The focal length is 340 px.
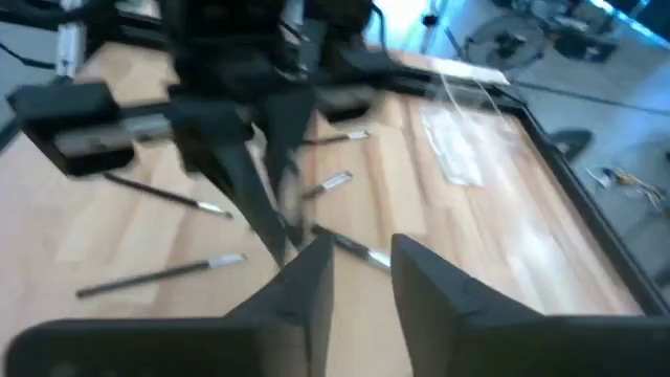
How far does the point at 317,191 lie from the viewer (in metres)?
0.411

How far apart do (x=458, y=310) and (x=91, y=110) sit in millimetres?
158

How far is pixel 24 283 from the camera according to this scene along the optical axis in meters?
0.277

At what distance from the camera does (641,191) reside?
221.7 centimetres

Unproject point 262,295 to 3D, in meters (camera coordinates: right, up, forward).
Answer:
(-0.014, -0.020, 0.066)

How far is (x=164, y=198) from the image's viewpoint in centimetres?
36.0

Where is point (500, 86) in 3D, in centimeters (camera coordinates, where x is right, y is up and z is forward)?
(34.1, 21.2, 68.5)

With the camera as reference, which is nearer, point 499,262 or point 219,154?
point 219,154

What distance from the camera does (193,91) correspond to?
173mm

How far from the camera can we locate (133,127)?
6.22 inches

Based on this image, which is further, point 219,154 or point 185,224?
point 185,224

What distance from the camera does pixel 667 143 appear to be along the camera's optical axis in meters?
2.751

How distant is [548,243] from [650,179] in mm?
2698

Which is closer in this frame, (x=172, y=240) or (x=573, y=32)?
(x=172, y=240)

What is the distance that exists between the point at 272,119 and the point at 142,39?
0.489 metres

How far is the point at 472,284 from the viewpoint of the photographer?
2.87 inches

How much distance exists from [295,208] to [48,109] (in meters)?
0.110
